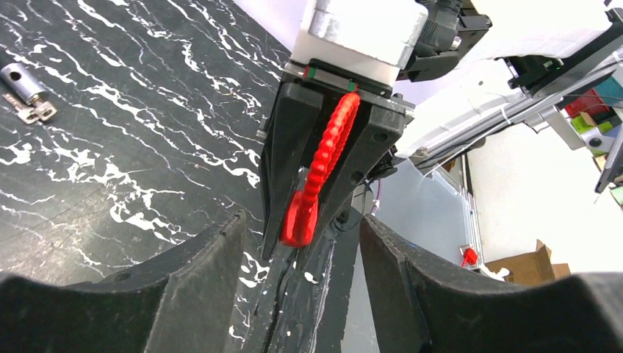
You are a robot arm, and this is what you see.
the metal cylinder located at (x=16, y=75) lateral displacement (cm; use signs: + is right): -32
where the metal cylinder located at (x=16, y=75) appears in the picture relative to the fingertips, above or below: above
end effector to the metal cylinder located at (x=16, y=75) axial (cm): 23
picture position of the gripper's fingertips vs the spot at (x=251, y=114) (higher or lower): lower
